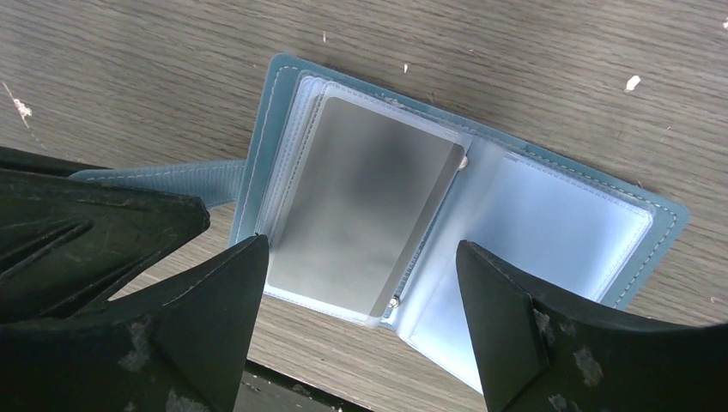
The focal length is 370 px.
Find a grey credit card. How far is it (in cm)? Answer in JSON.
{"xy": [378, 167], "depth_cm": 13.7}
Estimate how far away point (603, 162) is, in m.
0.140
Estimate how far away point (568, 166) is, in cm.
14.2
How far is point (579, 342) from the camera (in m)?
0.064
